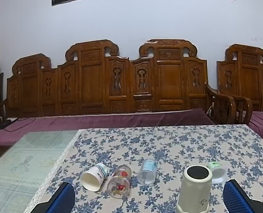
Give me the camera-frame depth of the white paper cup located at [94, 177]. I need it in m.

0.532 meters.

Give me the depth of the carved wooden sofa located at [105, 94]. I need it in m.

1.701 meters.

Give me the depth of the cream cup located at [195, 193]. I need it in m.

0.368 meters.

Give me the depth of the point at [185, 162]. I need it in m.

0.660 meters.

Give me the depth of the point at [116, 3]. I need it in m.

1.580 meters.

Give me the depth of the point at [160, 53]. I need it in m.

1.627 meters.

